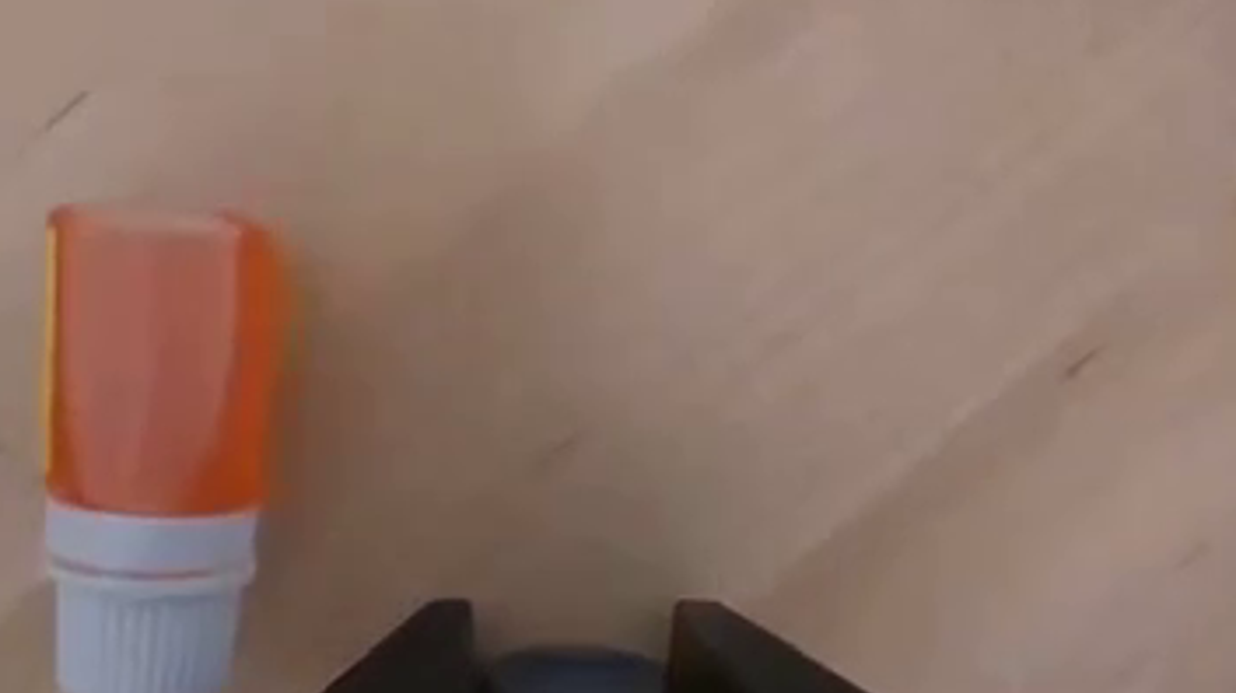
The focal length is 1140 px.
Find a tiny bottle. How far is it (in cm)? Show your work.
Location: (162, 285)
Endpoints: (46, 493), (263, 499)
Size in the image = sqrt((263 - 46)^2 + (499 - 493)^2) = 217 px
Actual size: about 1.6 cm
Depth = focal length * actual size / size in the image = 1140 * 1.6 / 217 = 8.4 cm
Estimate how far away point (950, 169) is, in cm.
9.7
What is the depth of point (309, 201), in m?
0.095
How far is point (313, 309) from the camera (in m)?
0.096
